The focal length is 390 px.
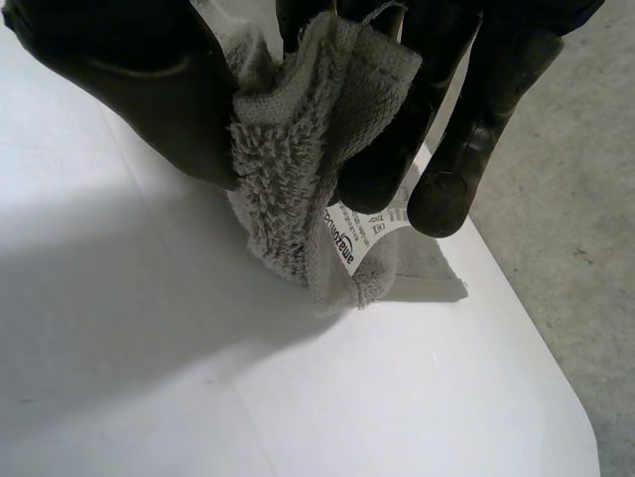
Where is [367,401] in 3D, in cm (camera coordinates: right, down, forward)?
(3.2, 9.9, 23.1)

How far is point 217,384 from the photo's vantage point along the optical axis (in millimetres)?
168

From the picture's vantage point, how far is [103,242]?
0.16 metres

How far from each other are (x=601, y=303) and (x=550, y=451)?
0.828ft

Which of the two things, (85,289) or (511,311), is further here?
(511,311)

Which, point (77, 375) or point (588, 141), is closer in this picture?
point (77, 375)

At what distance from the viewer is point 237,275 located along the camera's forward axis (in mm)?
207

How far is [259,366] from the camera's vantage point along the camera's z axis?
0.615 ft

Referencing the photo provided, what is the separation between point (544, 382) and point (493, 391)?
182 mm

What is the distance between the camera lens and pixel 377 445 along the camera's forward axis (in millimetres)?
219

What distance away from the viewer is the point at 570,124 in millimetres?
534

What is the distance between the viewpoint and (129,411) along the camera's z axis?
138mm

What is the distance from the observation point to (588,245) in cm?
54.5

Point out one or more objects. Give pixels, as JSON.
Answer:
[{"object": "white printed label", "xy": [359, 231]}]

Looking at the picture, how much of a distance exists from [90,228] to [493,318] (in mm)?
449

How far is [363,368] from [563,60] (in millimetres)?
528

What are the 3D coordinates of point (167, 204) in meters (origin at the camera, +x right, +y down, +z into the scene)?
(-0.074, -0.016, 0.196)

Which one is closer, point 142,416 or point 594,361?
point 142,416
